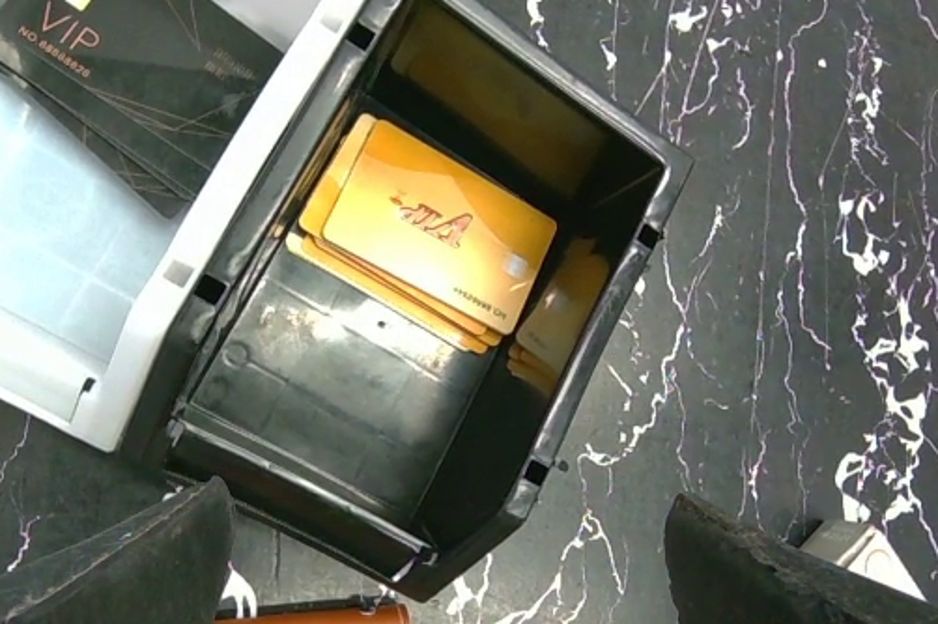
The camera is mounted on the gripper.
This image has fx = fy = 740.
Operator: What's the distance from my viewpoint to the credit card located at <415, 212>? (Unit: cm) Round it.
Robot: About 29 cm
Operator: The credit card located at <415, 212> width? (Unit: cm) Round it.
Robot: About 5 cm
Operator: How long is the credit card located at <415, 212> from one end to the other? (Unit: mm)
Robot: About 84 mm
